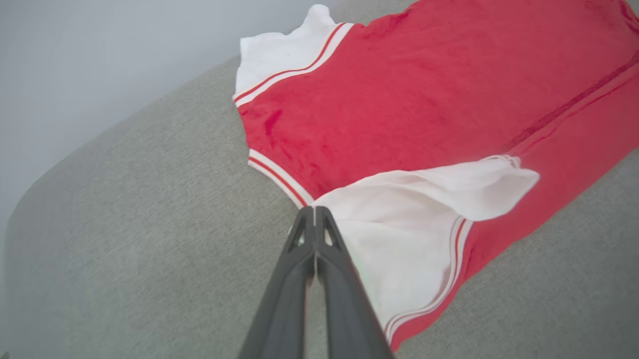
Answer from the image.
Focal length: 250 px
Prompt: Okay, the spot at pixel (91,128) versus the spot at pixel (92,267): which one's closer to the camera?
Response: The spot at pixel (92,267) is nearer the lens.

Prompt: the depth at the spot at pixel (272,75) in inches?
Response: I'd say 11 inches.

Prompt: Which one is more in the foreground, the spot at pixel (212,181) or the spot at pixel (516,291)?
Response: The spot at pixel (516,291) is closer to the camera.

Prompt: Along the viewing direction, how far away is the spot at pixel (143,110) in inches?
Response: About 12 inches.

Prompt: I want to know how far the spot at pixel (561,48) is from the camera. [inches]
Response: Approximately 9 inches.

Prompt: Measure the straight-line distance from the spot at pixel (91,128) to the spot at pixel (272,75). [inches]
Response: Around 14 inches.

